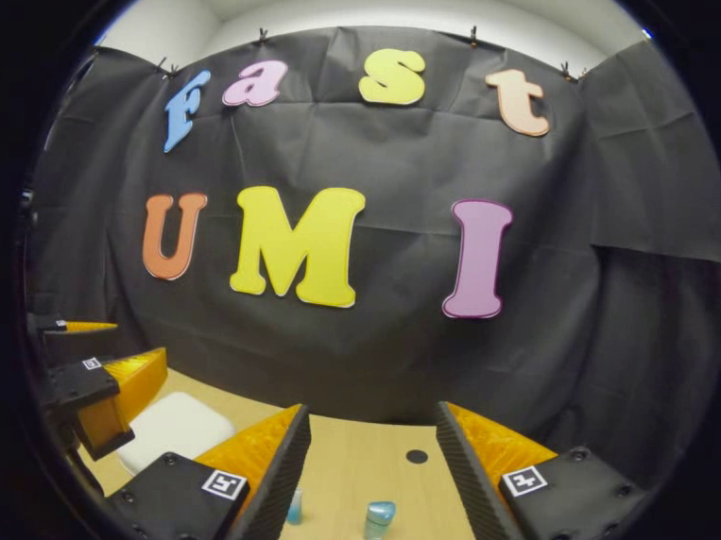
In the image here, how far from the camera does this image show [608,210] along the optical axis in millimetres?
675

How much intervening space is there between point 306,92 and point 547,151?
26.23 inches

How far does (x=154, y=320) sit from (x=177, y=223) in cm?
36.5

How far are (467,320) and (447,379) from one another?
0.598ft

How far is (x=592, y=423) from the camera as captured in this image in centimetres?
61.5

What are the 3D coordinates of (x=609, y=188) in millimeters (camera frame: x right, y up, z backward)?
(721, 298, -663)

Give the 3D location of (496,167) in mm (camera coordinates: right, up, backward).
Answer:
(332, 297, -682)

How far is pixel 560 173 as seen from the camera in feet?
2.222

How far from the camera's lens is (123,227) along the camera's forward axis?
82.9cm

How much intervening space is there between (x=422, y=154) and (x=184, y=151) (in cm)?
70.7

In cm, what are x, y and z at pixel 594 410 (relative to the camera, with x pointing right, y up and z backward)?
(69.4, -44.7, -62.5)

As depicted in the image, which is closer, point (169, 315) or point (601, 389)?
point (601, 389)

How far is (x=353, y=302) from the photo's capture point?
738mm

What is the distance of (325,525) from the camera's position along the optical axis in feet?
1.119

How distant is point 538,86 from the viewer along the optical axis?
661 mm

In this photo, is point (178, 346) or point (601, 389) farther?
point (178, 346)

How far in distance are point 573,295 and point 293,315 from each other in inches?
29.18

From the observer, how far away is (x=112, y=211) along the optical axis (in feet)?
2.724

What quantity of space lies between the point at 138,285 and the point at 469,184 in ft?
3.417

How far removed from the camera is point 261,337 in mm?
766
